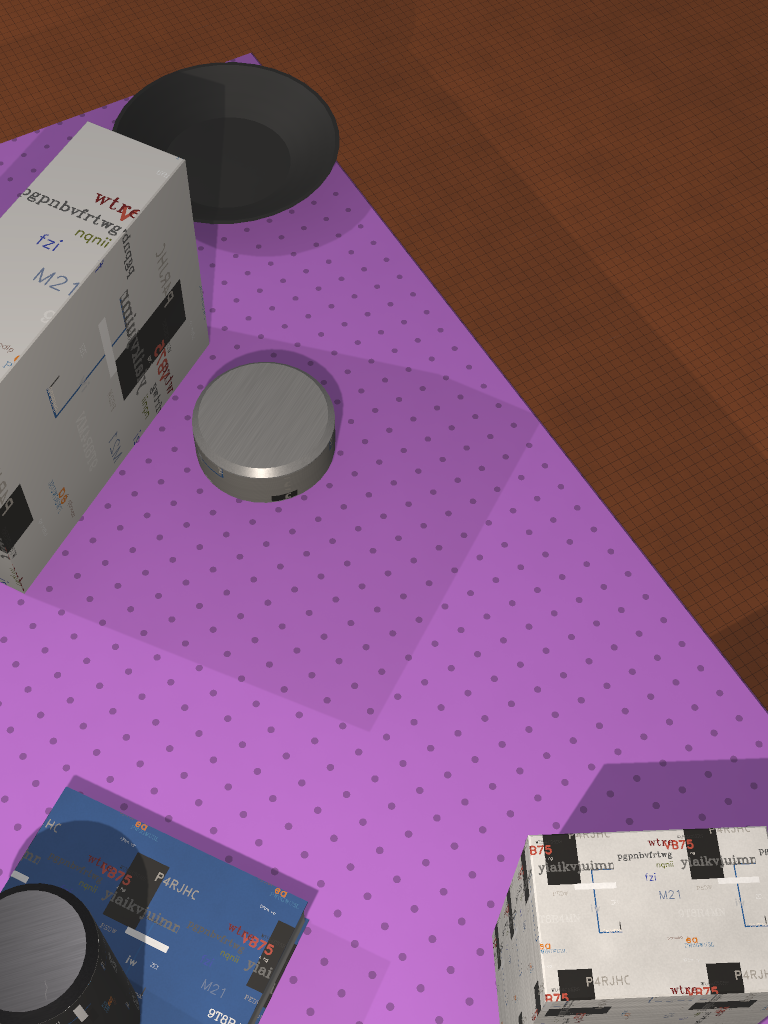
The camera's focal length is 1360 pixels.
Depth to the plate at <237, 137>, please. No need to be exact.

roughly 97 cm

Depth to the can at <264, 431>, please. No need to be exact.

roughly 80 cm

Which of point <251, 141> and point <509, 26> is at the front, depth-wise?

point <251, 141>

